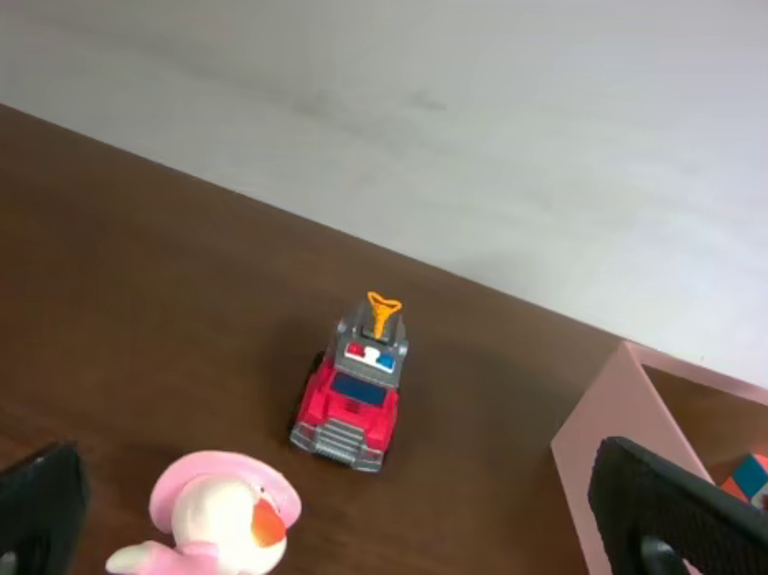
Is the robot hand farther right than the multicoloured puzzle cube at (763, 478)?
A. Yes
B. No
B

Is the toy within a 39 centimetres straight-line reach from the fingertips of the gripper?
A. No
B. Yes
B

